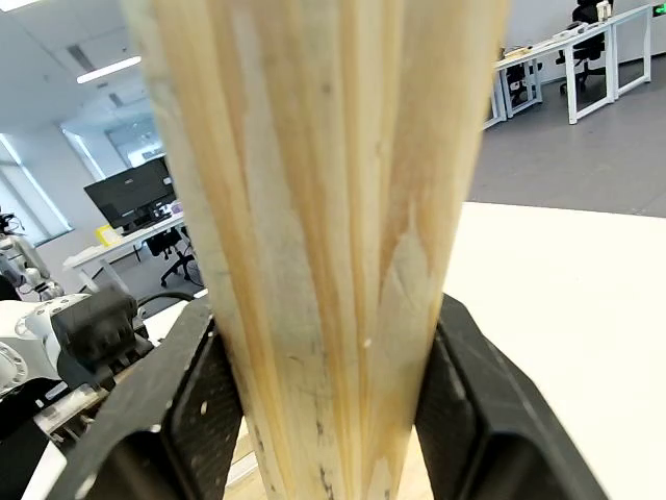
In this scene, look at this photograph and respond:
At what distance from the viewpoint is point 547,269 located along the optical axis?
1.060 ft

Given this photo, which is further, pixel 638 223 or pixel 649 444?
pixel 638 223

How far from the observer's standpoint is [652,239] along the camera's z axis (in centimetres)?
29.9

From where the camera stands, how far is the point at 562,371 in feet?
0.75

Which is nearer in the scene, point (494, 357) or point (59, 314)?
point (494, 357)

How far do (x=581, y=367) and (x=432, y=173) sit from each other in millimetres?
256

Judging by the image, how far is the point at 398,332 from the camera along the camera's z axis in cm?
6.0

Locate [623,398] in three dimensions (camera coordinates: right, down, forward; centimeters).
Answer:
(18.6, 8.1, 19.7)

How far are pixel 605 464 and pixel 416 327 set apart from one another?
0.20 m

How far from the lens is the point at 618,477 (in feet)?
0.54

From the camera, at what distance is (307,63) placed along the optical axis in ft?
0.13

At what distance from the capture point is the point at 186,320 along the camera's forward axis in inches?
2.80

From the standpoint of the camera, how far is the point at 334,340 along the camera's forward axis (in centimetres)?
5.9

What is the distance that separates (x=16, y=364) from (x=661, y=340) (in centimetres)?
50.8

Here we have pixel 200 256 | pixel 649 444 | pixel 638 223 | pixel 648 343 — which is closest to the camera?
pixel 200 256

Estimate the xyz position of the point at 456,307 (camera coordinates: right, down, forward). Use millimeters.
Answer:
(29, 9, 73)

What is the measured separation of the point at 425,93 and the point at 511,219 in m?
0.46
